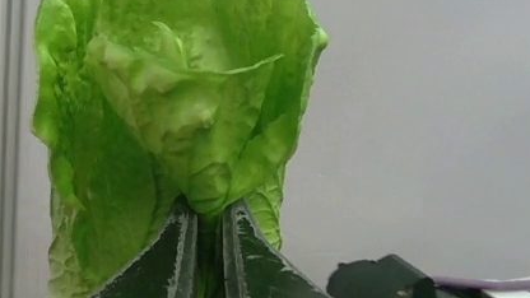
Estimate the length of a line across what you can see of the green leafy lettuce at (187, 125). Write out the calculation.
Physical size ≈ 6.2 cm
Opposite edges: (33, 123), (298, 127)
Size in pixels = √((298 − 33)² + (127 − 123)²) = 265 px
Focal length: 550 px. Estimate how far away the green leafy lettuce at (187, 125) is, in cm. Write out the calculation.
Distance from the camera = focal length × physical size / size in pixels = 550 × 6.2 / 265 = 12.9 cm
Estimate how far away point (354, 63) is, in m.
0.772
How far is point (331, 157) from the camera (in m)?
0.810
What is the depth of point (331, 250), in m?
0.839
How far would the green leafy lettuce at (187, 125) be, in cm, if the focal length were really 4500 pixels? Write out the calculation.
Distance from the camera = focal length × physical size / size in pixels = 4500 × 6.2 / 265 = 105.3 cm
